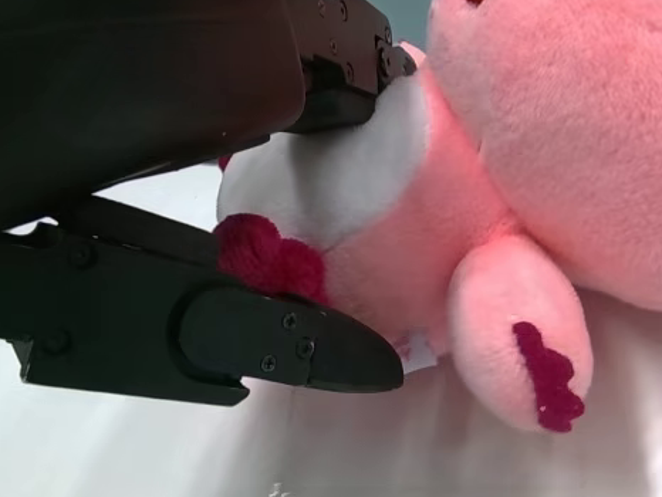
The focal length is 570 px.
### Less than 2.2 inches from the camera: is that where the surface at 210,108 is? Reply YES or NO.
NO

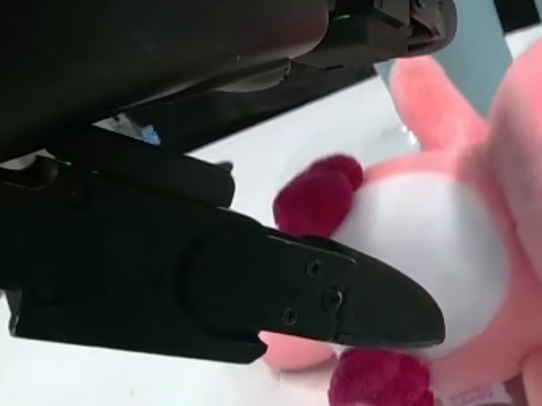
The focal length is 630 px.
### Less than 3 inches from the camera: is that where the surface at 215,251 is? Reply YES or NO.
NO

